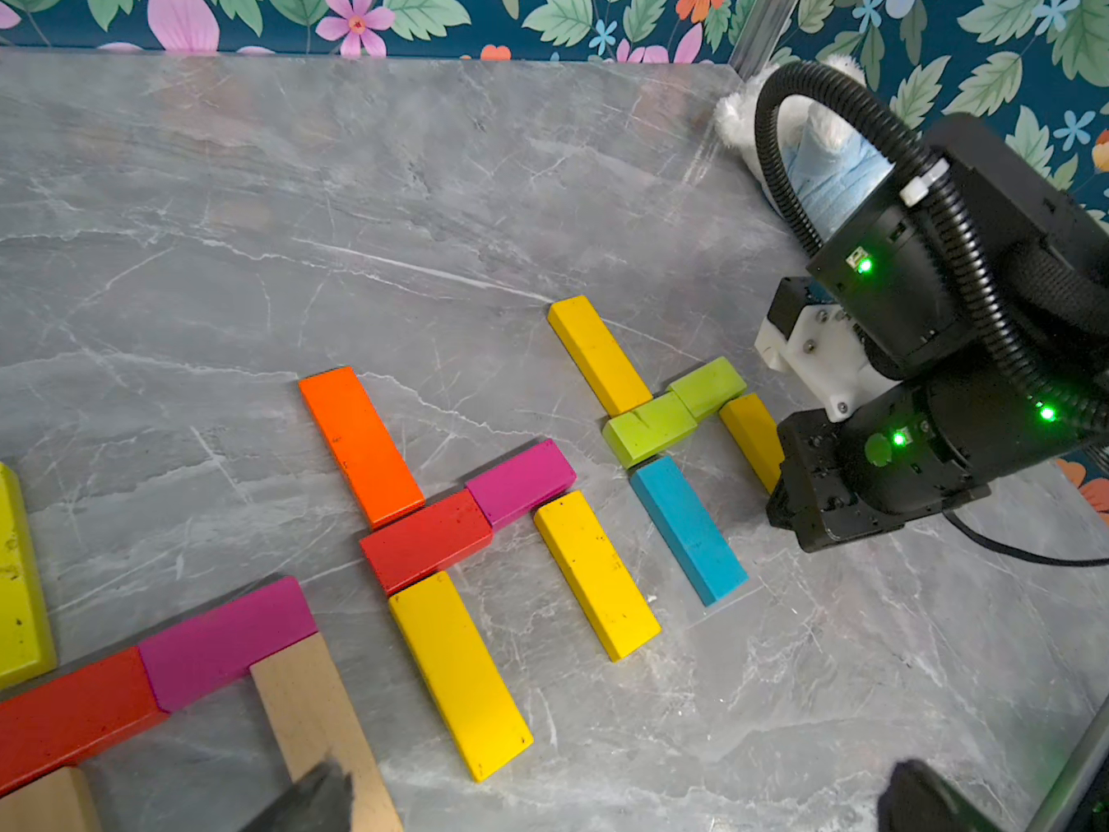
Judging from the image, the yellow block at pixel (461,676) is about 3.6 inches long.
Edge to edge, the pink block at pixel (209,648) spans 1.2 inches.
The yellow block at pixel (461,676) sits 10.4 inches from the camera.
